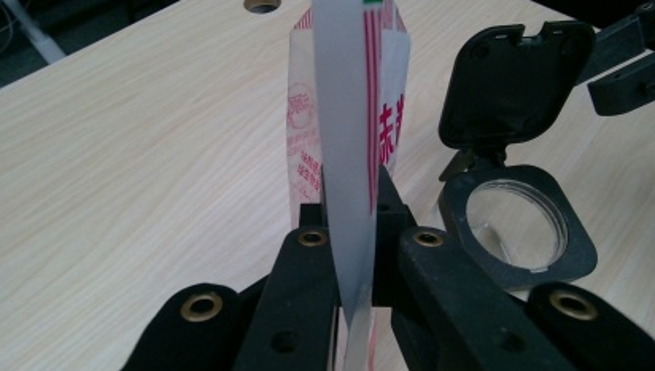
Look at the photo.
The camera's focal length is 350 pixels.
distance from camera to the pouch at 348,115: 59 millimetres
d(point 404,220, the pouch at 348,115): 35 millimetres
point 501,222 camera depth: 274 millimetres
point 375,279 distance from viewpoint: 83 millimetres
